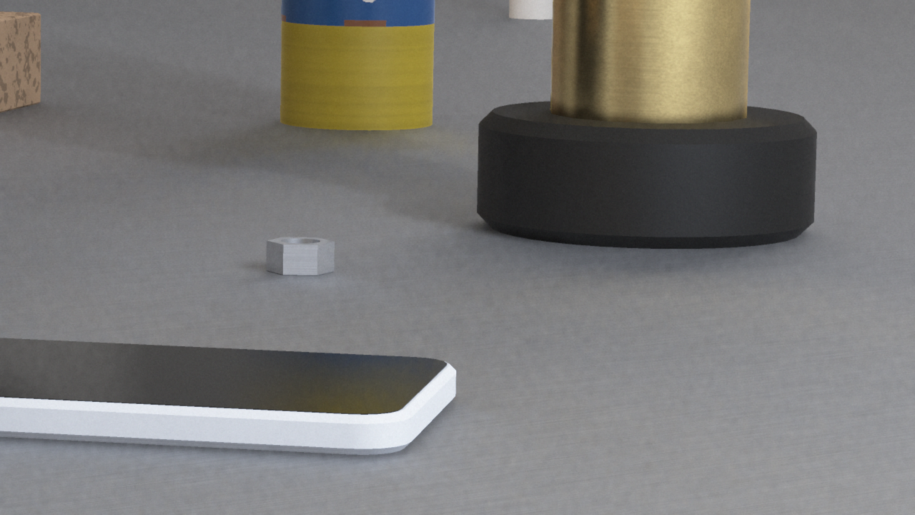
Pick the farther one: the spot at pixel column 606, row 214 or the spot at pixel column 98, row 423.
the spot at pixel column 606, row 214
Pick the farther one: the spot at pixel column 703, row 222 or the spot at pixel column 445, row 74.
the spot at pixel column 445, row 74
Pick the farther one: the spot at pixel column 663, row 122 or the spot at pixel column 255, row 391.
the spot at pixel column 663, row 122
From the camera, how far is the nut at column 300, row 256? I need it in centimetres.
94.4 cm
